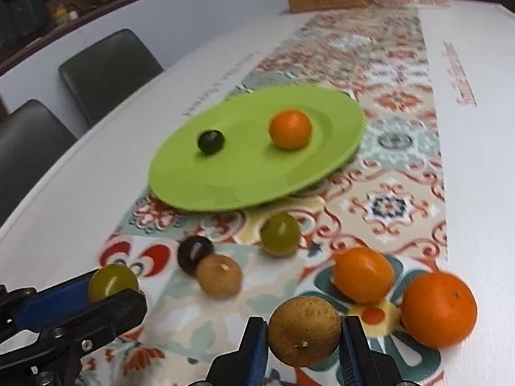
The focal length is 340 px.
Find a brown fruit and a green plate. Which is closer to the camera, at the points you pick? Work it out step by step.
Brown fruit: at (305, 326), depth ≈ 10.9 cm
Green plate: at (250, 172), depth ≈ 29.9 cm
Compare the depths: 10.9 < 29.9
Closer to the camera: brown fruit
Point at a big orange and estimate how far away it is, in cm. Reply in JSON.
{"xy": [440, 308], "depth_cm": 14.6}
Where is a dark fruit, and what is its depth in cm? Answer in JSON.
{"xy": [195, 249], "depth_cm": 22.4}
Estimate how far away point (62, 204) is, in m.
0.360
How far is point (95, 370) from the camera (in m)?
0.189
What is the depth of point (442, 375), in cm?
15.4
